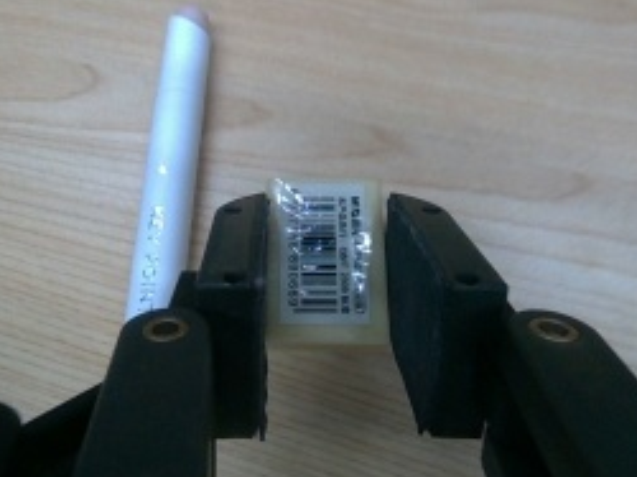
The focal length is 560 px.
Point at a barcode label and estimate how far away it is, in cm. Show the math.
Location: (322, 210)
Endpoints: (281, 252), (368, 252)
Span in the image = 368 - 281 = 87 px
Real span ~ 1.6 cm
Depth = focal length * real span / span in the image = 560 * 1.6 / 87 = 10.3 cm
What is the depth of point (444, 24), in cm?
15.8
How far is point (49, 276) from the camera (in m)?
0.14
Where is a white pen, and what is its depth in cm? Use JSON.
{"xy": [161, 241], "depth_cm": 12.6}
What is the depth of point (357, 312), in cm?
9.7
